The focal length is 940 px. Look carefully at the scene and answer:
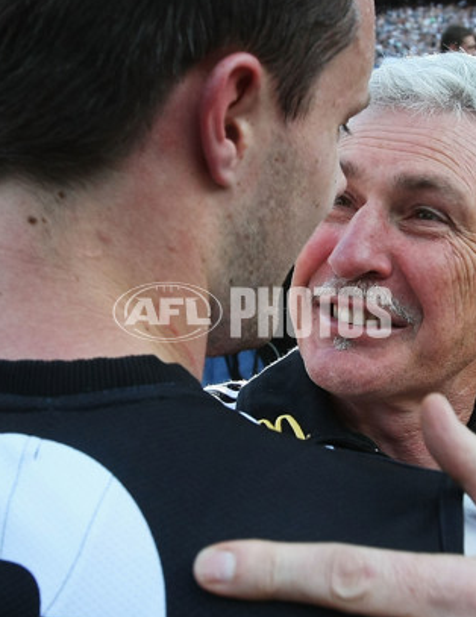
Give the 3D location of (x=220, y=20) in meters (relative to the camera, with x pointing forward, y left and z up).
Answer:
(1.04, 0.02, 0.32)

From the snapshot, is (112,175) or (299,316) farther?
(299,316)

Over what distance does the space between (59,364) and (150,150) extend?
0.27 meters

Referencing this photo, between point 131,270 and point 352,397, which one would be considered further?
point 352,397

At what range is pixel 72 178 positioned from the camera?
1.04 meters

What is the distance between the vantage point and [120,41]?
101cm

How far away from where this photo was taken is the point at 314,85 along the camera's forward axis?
1.13 m

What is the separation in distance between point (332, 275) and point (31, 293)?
3.69 feet

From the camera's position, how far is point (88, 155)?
1.03 metres

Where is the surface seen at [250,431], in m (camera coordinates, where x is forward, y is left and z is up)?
(0.94, -0.01, -0.12)

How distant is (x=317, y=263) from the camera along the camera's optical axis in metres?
2.10

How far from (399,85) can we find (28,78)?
1.21 metres

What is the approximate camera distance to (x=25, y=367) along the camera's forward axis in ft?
3.07

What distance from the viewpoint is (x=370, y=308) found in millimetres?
1970

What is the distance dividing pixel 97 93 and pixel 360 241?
1052 mm

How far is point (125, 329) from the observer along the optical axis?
1.01 metres

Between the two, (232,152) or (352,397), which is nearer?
(232,152)

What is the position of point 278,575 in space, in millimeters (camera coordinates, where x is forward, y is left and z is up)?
(814, -35, -231)

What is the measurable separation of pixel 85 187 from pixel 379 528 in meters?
0.48

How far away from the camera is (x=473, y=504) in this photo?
100cm

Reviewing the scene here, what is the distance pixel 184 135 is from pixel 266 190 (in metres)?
0.13
